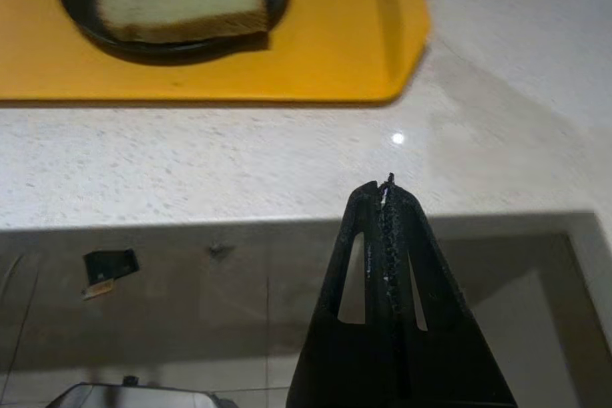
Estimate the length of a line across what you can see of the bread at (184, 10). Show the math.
True size ≈ 13.1 cm
Edges: (97, 10), (265, 10)
Size in the image = 265 − 97 = 168 px
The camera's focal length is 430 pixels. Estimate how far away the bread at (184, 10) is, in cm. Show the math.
Depth = focal length × true size / size in the image = 430 × 13.1 / 168 = 33.5 cm
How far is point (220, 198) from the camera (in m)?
0.299
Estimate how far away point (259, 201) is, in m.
0.300
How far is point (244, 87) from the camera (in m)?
0.350
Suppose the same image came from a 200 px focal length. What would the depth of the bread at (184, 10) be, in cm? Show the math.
Depth = focal length × true size / size in the image = 200 × 13.1 / 168 = 15.6 cm
